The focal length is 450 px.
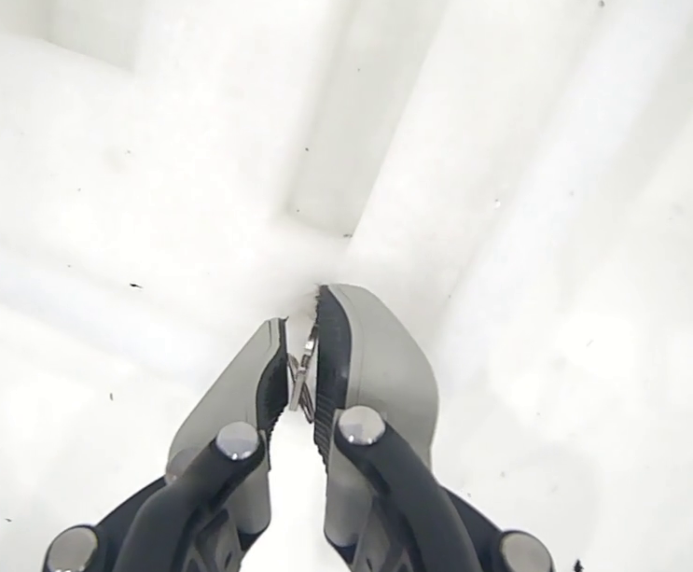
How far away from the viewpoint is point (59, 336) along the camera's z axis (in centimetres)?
18.3

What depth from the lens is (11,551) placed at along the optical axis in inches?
8.59

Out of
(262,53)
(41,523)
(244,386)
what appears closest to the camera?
(244,386)

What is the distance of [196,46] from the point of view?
5.05 inches

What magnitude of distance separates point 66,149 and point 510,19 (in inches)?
5.31

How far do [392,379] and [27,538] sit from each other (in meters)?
0.25

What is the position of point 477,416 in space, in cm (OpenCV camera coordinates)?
(4.9, 5.1, 17.1)

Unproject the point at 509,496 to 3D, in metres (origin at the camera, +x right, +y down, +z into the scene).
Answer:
(0.066, 0.086, 0.177)

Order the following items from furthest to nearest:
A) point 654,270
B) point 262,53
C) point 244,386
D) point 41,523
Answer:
point 41,523
point 654,270
point 262,53
point 244,386

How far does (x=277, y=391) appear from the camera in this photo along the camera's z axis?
10.6 cm

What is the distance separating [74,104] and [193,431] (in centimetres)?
11.1

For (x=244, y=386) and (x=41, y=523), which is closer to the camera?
(x=244, y=386)

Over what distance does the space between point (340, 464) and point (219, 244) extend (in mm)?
87

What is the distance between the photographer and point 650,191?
14.7 cm

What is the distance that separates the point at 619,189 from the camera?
0.15 meters

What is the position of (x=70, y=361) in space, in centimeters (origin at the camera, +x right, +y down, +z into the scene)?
(-12.3, 3.4, 18.5)

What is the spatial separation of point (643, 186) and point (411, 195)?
78 millimetres

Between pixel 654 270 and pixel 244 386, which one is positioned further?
pixel 654 270

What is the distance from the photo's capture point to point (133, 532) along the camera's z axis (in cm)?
6.5

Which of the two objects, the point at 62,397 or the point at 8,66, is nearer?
the point at 8,66

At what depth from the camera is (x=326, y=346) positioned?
0.11m

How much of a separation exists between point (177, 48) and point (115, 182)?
45mm

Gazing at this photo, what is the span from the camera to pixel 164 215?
140mm
